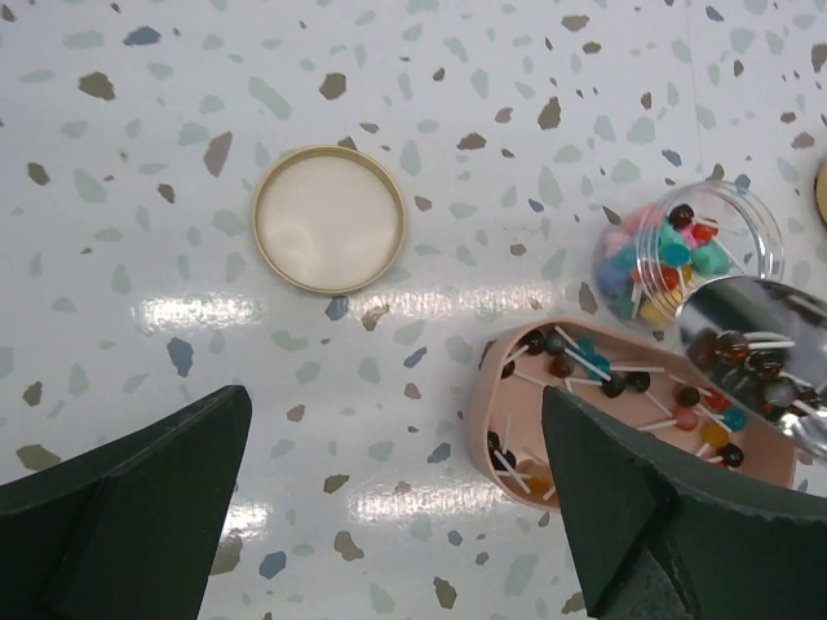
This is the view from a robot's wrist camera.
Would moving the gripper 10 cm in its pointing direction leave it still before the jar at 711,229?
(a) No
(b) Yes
(b) Yes
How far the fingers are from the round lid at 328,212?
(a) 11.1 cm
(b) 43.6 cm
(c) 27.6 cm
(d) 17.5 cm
(d) 17.5 cm
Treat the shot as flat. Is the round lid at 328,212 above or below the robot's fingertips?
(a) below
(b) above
(b) above
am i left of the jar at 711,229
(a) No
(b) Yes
(b) Yes
